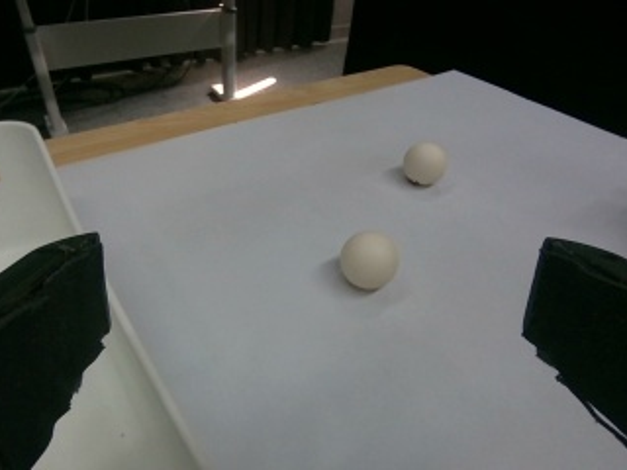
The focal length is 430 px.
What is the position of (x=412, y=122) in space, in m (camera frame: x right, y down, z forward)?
(0.120, -0.138, 0.533)

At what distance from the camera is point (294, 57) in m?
2.547

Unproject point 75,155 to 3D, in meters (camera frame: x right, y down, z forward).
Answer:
(-0.252, -0.084, 0.430)

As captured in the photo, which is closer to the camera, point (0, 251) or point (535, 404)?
point (535, 404)

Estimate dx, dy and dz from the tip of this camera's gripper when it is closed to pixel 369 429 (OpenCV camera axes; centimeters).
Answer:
(3.0, 9.7, 11.6)

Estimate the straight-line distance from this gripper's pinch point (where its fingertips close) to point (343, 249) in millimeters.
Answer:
184

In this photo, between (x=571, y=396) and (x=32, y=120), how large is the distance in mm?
1998

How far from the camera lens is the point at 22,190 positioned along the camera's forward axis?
26.6cm

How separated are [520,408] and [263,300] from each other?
0.165 m

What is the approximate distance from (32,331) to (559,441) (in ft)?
0.884

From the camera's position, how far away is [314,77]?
7.692 ft

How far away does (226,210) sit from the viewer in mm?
356

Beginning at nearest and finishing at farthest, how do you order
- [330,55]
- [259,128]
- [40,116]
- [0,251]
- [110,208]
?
1. [0,251]
2. [110,208]
3. [259,128]
4. [40,116]
5. [330,55]

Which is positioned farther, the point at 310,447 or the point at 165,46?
the point at 165,46

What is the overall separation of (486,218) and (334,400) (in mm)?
236

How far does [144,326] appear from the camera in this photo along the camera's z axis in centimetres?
25.8

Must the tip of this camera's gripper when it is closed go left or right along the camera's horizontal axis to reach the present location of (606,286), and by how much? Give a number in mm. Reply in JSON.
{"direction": "right", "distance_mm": 48}

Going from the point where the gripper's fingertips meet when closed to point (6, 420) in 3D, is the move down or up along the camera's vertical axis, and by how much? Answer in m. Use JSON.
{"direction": "down", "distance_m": 0.019}

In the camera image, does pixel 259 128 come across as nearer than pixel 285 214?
No

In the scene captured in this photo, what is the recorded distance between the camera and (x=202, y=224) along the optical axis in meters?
0.339

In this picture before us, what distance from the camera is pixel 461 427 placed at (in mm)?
239

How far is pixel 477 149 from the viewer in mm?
494

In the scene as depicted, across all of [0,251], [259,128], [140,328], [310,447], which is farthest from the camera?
[259,128]

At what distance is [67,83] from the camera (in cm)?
191.6

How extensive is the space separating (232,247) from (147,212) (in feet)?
0.269

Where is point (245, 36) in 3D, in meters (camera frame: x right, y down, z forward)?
(-0.381, -1.115, 2.356)

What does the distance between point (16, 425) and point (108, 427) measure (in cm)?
17.6
